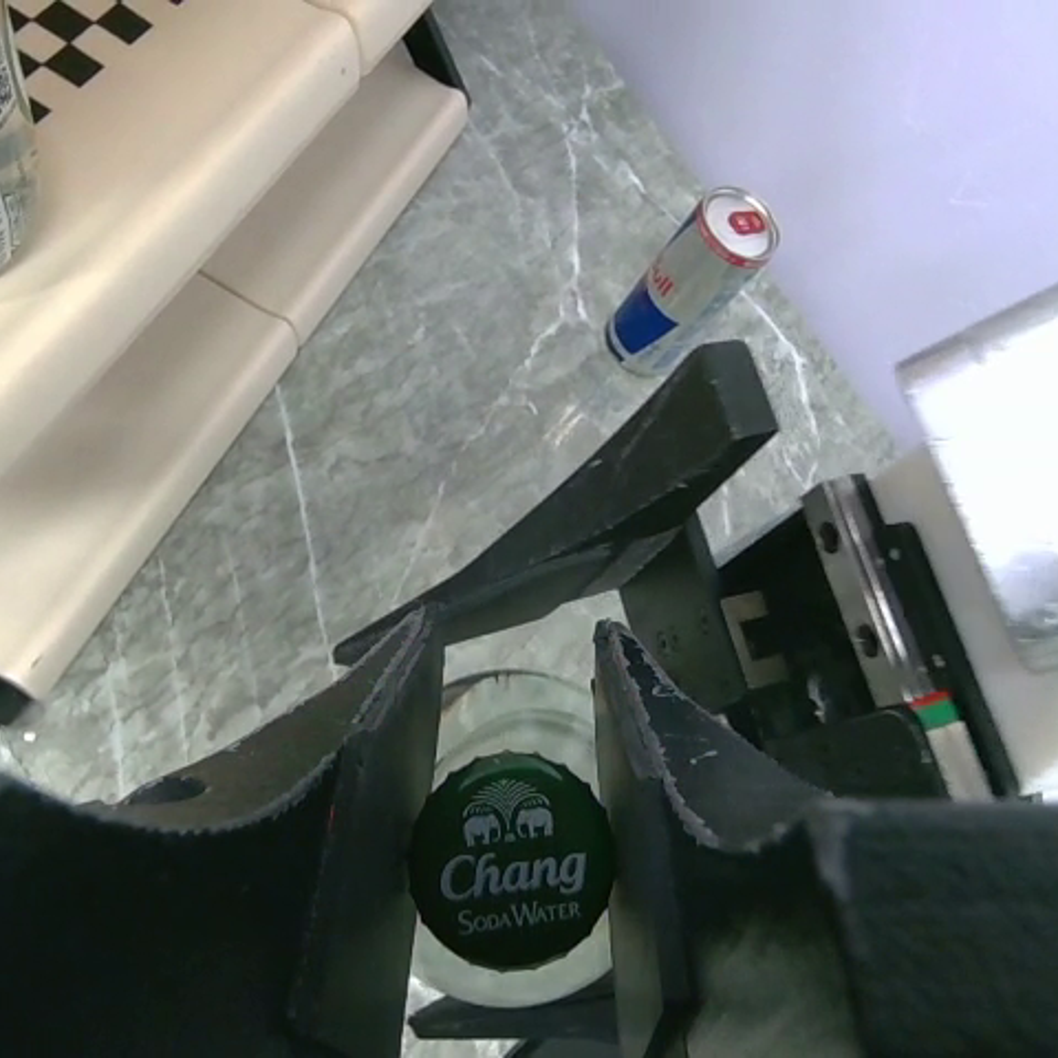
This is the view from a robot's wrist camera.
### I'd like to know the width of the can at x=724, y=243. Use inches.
Around 1.9 in.

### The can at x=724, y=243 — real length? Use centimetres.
Around 13.8 cm.

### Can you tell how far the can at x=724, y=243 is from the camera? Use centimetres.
Around 48.3 cm.

